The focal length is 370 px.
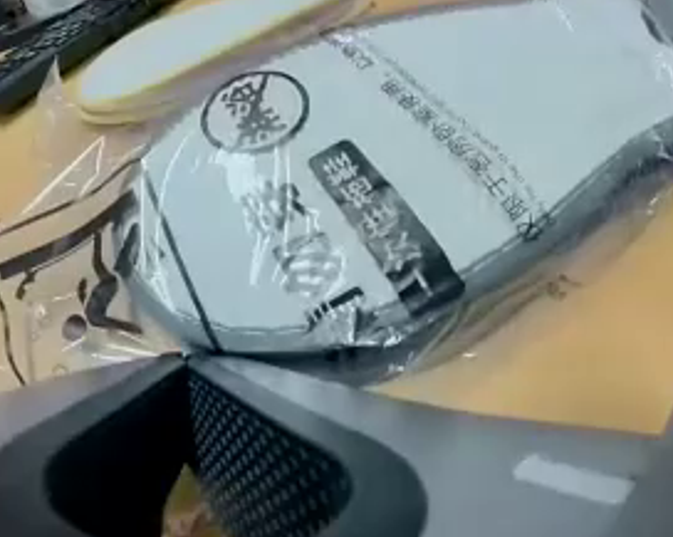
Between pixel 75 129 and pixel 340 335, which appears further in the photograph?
pixel 75 129

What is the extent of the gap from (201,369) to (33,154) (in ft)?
0.629

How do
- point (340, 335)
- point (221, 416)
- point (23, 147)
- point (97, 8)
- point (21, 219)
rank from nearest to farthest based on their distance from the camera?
point (221, 416)
point (340, 335)
point (21, 219)
point (23, 147)
point (97, 8)

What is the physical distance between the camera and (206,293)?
11.1 cm

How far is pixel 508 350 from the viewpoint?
126 millimetres

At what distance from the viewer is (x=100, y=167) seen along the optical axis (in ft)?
0.544

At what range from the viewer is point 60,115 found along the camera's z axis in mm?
177

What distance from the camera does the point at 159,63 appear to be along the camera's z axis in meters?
0.176

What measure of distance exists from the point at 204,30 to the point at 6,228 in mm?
176

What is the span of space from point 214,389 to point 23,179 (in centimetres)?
17.8

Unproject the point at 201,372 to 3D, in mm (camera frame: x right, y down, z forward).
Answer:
(-35, 30, 99)

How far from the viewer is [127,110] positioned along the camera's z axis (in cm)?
17.1

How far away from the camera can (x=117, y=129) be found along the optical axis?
18.2cm

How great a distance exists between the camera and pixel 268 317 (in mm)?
115

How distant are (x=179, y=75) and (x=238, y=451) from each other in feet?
0.601

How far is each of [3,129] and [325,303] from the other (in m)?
0.268

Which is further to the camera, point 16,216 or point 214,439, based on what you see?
point 16,216

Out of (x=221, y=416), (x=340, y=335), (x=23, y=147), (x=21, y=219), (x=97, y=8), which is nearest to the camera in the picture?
(x=221, y=416)

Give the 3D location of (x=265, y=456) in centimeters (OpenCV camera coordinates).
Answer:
(-1.3, 4.3, 8.5)

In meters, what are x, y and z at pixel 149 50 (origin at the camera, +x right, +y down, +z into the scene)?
(-0.110, -0.137, 0.187)

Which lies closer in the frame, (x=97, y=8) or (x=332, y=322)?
(x=332, y=322)

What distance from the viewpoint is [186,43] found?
188mm

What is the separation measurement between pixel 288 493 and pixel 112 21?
37.9 centimetres
